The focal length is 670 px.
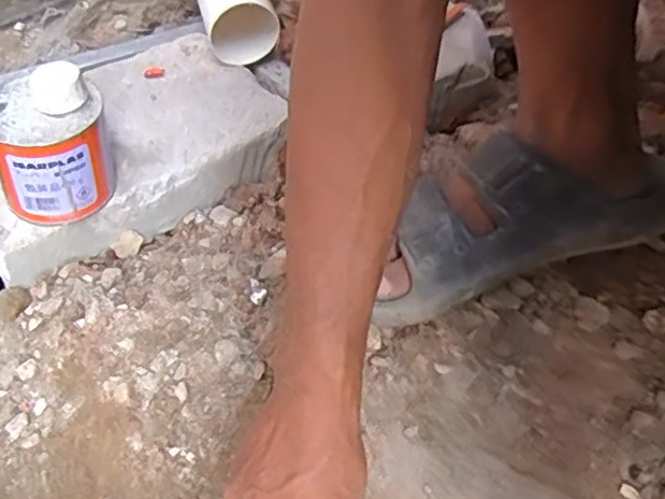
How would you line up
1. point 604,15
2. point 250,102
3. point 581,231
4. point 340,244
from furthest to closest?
point 250,102 > point 581,231 > point 604,15 > point 340,244

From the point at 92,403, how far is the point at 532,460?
1.021 ft

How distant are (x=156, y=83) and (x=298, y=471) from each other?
47.0cm

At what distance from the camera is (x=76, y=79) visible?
1.653 ft

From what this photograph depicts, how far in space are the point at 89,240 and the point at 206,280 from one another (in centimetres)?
12.0

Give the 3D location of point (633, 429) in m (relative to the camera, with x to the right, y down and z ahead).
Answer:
(0.188, 0.115, 0.468)

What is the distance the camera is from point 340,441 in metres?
0.362

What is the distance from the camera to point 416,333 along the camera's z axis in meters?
0.503

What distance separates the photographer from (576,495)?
18.07 inches

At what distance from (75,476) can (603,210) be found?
423mm

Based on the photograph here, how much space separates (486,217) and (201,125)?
0.296 m

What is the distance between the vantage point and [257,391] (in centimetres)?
48.3

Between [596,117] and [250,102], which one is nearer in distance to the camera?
[596,117]

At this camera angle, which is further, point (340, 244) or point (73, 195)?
point (73, 195)

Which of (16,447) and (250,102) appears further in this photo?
(250,102)

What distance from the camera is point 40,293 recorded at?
53.2 cm

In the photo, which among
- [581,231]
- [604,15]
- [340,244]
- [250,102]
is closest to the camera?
[340,244]

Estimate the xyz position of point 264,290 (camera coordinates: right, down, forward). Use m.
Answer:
(-0.057, 0.033, 0.540)

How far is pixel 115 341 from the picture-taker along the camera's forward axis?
1.684ft

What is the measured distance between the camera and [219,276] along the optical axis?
55.6 cm

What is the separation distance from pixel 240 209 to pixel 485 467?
30.5cm

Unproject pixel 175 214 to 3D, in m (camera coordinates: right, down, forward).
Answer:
(-0.153, -0.034, 0.628)

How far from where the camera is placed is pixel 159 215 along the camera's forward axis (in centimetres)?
61.4
